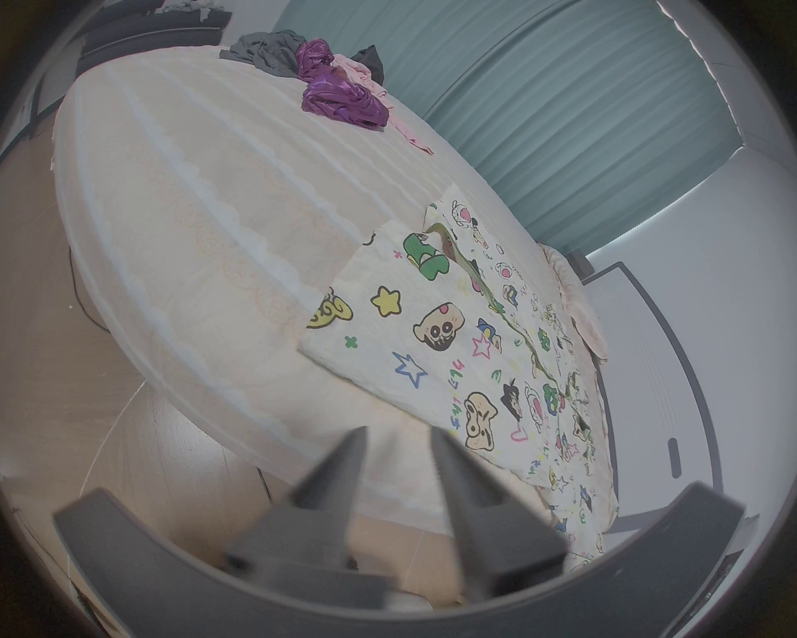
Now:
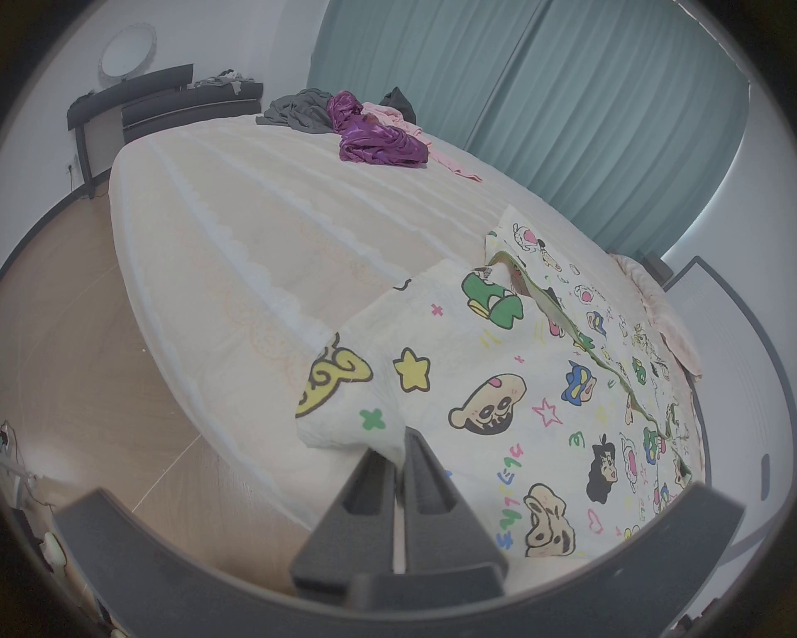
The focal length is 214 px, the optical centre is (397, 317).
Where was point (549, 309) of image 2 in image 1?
[471, 274]
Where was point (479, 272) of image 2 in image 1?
[418, 235]
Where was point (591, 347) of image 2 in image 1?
[502, 311]
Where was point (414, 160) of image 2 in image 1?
[373, 122]
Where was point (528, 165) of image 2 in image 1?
[481, 147]
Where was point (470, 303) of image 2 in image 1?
[408, 257]
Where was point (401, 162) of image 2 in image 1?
[360, 122]
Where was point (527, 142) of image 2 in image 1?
[486, 126]
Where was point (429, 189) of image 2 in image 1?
[382, 154]
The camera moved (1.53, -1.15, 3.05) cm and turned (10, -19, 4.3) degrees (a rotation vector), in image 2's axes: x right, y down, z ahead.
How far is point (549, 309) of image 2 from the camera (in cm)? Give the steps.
Same point in image 1: (471, 274)
Lens distortion: too large to triangulate
Estimated depth: about 18.9 cm
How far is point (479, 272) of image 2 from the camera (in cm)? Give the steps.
Same point in image 1: (418, 235)
Lens distortion: small
Corrected for the turn = (418, 235) rotated by (-10, 19, -4.3) degrees = (487, 267)
Shift in x = 487 - 479 = 8 px, too small to triangulate
Estimated depth: about 19.1 cm
